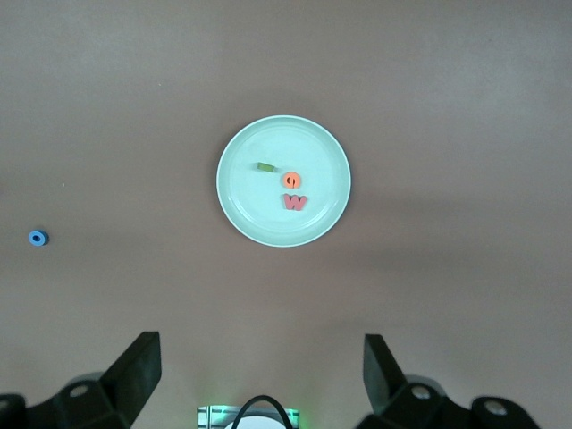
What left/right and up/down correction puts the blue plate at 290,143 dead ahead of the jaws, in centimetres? Right by 1.8cm; up by 12.6cm
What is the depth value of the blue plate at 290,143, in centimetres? Approx. 51.4cm
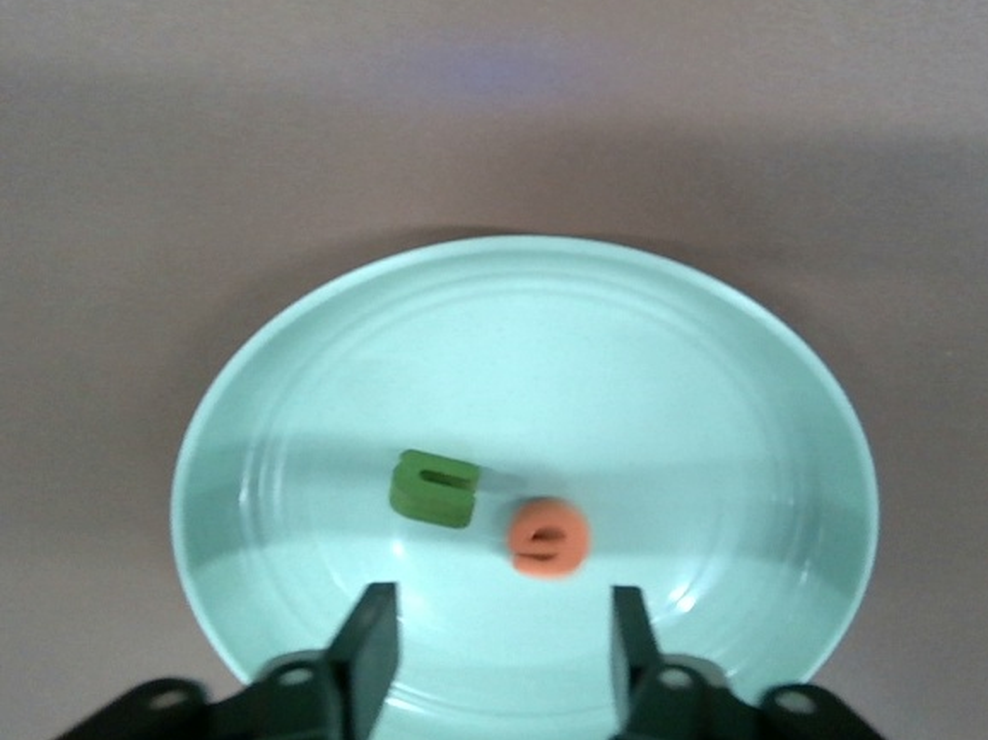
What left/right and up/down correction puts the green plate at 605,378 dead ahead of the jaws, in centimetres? Right by 2.6cm; up by 5.8cm
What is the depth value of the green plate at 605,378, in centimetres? Approx. 18.4cm
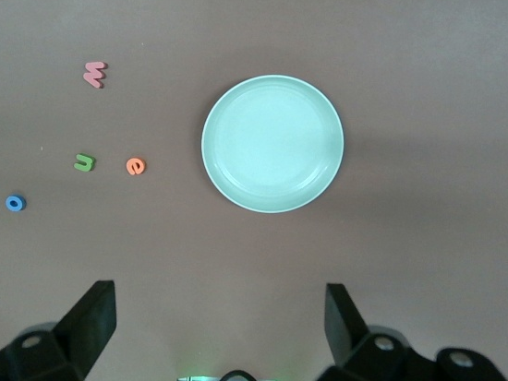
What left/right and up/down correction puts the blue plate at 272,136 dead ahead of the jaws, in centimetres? Right by 5.1cm; up by 5.3cm
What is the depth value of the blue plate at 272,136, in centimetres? Approx. 51.7cm
